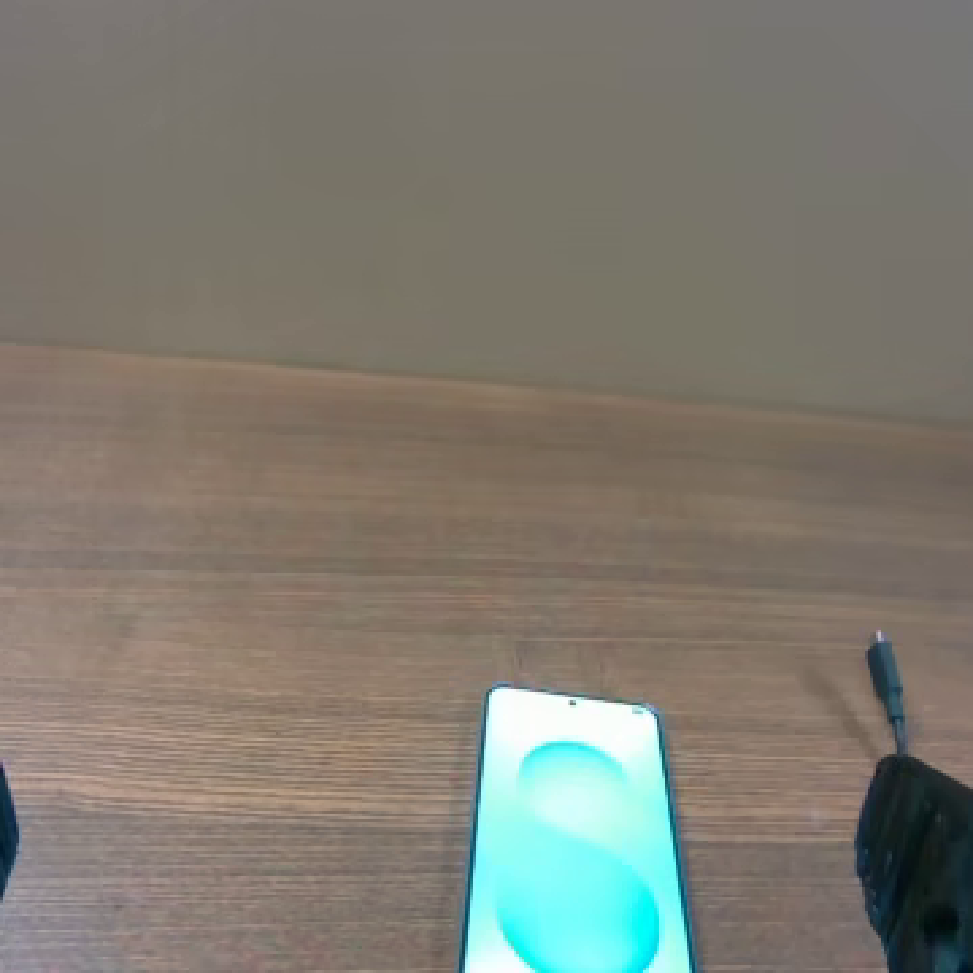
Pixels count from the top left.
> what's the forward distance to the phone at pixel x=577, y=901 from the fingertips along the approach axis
~0.116 m.
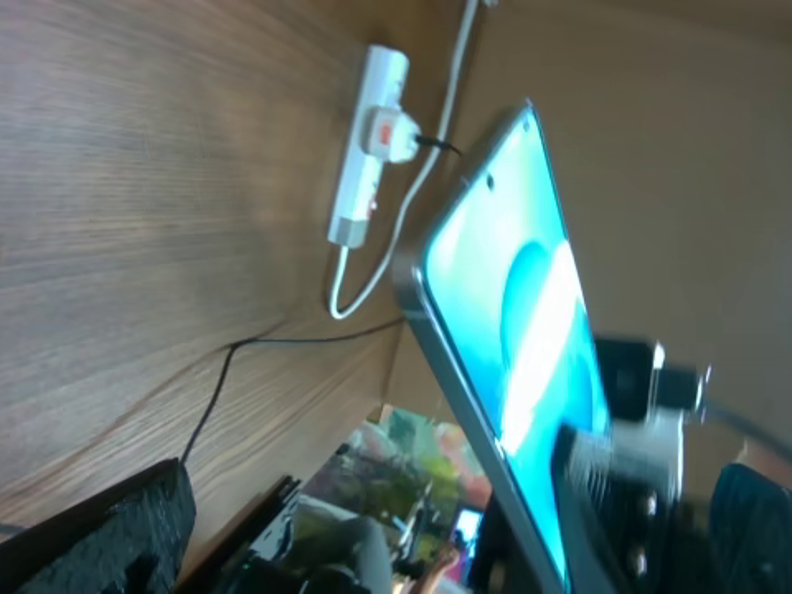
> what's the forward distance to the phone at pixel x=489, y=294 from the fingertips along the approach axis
~0.036 m.
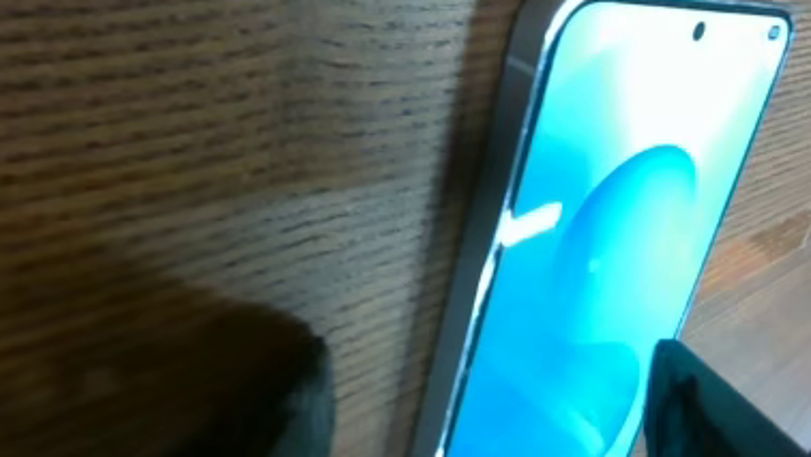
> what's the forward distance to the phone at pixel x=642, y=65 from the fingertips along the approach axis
~0.029 m.
